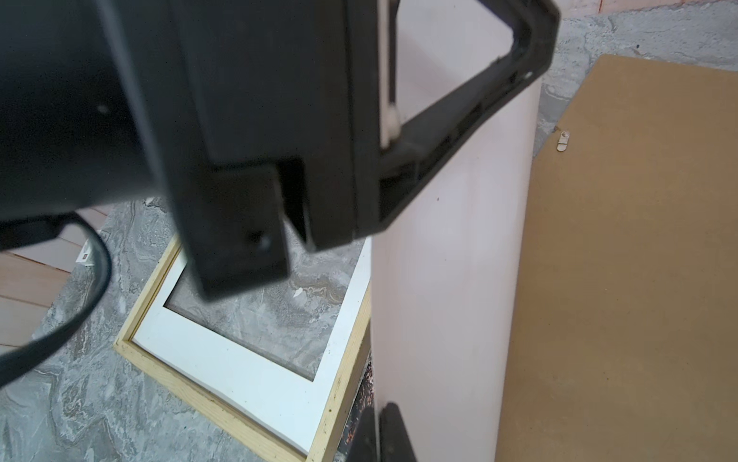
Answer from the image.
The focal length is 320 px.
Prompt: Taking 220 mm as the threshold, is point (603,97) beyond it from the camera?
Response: yes

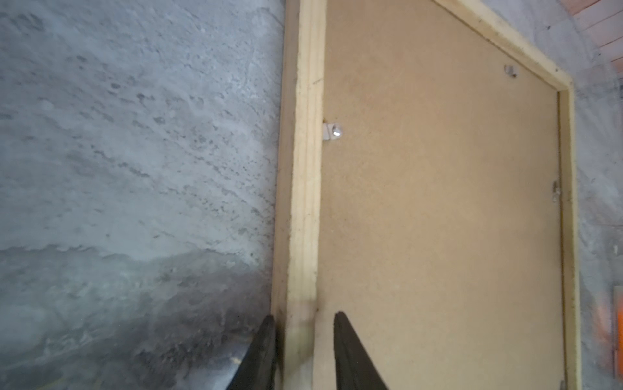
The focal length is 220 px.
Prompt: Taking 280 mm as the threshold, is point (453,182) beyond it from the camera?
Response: no

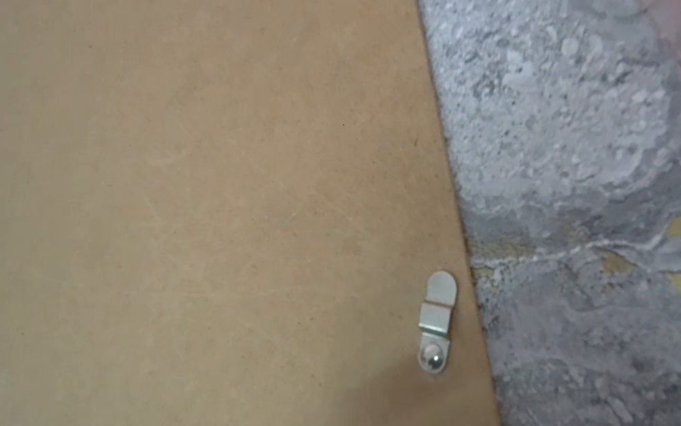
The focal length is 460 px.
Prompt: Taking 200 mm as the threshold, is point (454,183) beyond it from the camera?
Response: no

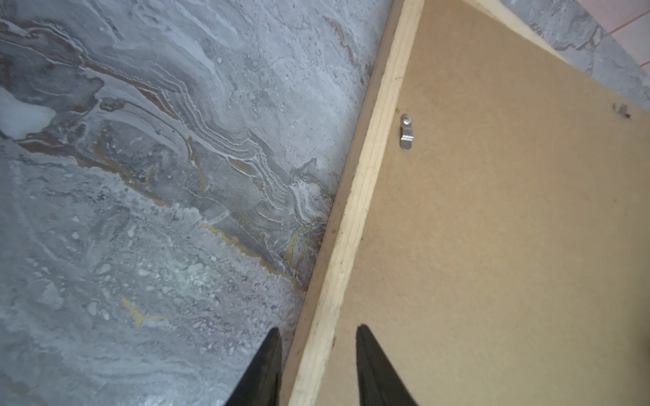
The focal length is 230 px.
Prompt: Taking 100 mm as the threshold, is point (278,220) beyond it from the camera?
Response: yes

